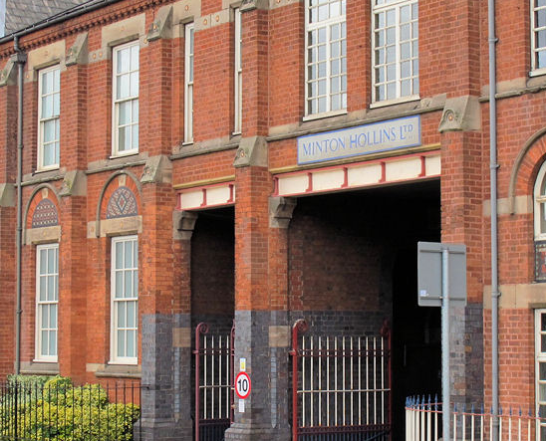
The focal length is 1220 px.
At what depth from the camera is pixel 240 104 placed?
879 inches

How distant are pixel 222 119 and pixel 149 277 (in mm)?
3448

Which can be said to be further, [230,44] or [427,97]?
[230,44]

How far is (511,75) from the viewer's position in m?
17.3

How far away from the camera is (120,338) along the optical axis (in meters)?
25.4

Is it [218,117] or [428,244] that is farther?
[218,117]

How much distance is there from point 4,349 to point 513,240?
592 inches

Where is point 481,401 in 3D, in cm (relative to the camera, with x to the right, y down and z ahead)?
(292, 254, 1719)

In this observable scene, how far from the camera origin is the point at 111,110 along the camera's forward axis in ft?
84.7

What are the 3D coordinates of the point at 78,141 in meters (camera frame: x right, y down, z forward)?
(-4.24, -1.71, 26.36)

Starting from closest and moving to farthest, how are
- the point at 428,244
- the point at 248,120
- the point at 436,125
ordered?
the point at 428,244
the point at 436,125
the point at 248,120

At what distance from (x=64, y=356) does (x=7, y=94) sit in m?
6.77

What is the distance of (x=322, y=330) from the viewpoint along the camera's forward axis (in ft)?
70.8

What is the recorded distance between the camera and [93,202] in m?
26.2

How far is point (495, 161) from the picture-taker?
17345 mm

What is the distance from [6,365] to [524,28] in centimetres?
1598

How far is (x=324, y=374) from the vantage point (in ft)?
70.7

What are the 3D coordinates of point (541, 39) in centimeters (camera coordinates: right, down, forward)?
(378, -255, 1719)

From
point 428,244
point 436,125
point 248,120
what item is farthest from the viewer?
point 248,120

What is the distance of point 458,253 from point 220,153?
7826 mm

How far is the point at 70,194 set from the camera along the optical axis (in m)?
26.3

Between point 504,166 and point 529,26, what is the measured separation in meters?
2.01

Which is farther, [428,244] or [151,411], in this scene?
[151,411]
